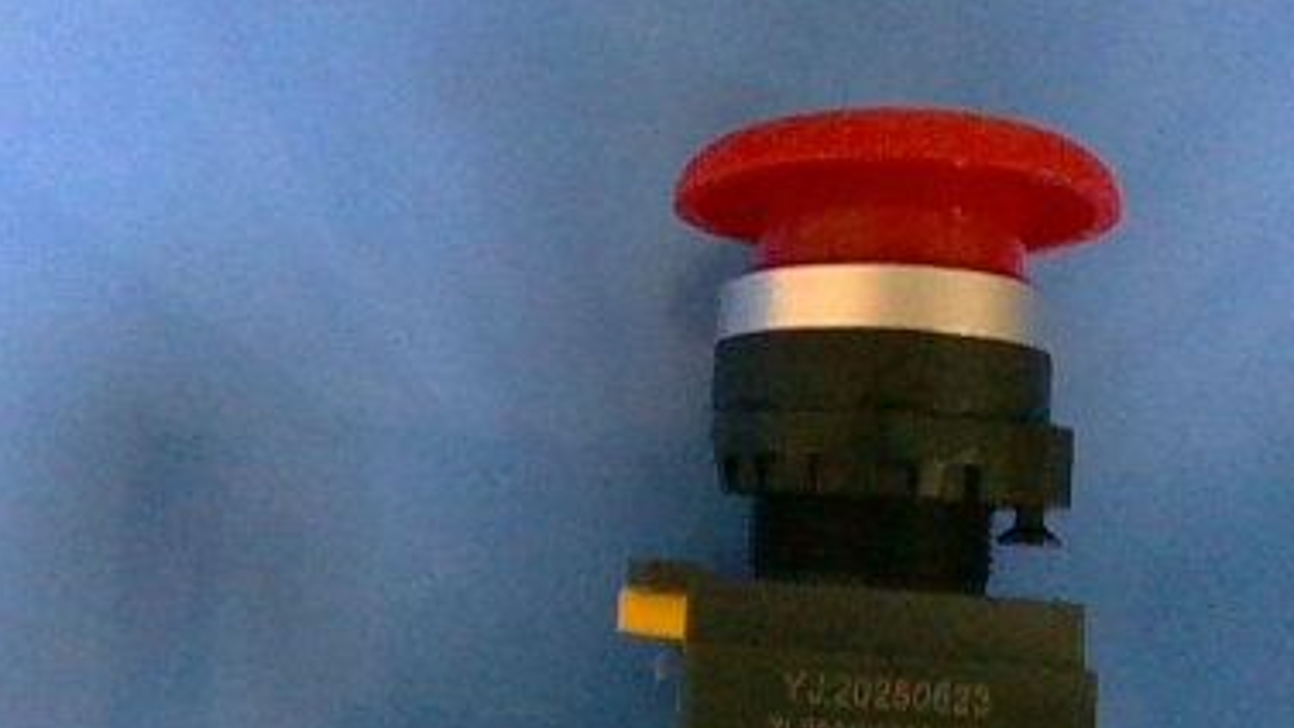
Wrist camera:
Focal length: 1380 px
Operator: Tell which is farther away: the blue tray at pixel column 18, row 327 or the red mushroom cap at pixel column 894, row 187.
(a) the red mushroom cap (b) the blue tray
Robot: b
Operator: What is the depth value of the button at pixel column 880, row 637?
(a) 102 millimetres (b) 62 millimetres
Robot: a
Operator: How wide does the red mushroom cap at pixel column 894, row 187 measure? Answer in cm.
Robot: 1.2 centimetres
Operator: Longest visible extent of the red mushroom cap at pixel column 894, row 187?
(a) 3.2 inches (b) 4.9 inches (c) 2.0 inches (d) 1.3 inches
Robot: d
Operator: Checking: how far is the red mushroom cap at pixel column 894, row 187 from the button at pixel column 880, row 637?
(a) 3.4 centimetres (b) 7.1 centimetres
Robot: a
